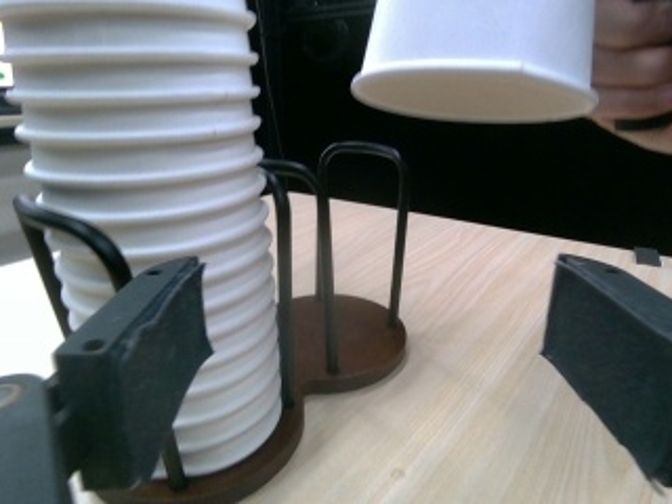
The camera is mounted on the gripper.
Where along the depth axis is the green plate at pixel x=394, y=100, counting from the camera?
I'd need a view that shows the green plate, and this one doesn't.

